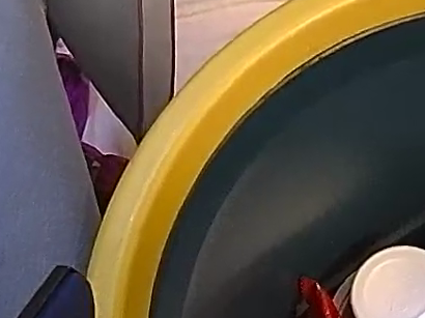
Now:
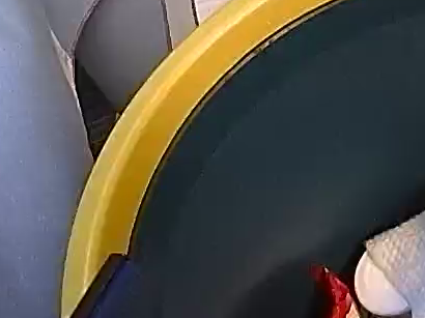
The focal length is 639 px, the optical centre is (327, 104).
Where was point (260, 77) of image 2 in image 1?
[300, 98]
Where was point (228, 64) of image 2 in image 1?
[269, 84]
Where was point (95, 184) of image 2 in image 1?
[112, 228]
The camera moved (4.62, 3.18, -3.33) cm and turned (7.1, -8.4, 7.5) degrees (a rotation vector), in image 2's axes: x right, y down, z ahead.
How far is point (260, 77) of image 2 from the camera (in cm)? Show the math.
Match in image 1: (300, 98)
Lens distortion: small
With the camera's turn undone = (300, 98) rotated by (-7.1, 8.4, -7.5) degrees = (399, 175)
Disparity in x = 399 - 260 = 139 px
Pixels from centre = 399 - 327 = 72 px
Depth = (focal length * move right - pixels from centre * move ahead) / disparity = (639 * 4.62 - 72 * (-3.33)) / 139 = (2952.18 - (-239.76)) / 139 = 3191.94 / 139 = 23.0 cm
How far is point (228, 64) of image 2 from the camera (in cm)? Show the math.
Match in image 1: (269, 84)
Lens distortion: small
With the camera's turn undone = (269, 84) rotated by (-7.1, 8.4, -7.5) degrees = (366, 165)
Disparity in x = 366 - 228 = 138 px
Pixels from centre = 366 - 327 = 39 px
Depth = (focal length * move right - pixels from centre * move ahead) / disparity = (639 * 4.62 - 39 * (-3.33)) / 138 = (2952.18 - (-129.87)) / 138 = 3082.05 / 138 = 22.3 cm
